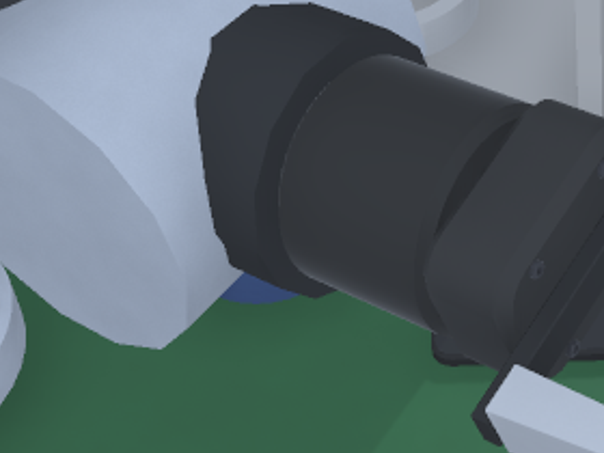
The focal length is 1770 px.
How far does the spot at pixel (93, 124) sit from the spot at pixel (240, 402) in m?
Approximately 0.380 meters.
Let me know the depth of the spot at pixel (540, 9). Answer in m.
The spot at pixel (540, 9) sits about 0.995 meters away.
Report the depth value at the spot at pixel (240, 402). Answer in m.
The depth is 0.846 meters.
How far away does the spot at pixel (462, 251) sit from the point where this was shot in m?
I'd say 0.450 meters.
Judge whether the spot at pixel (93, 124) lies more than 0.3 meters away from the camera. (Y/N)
Y.
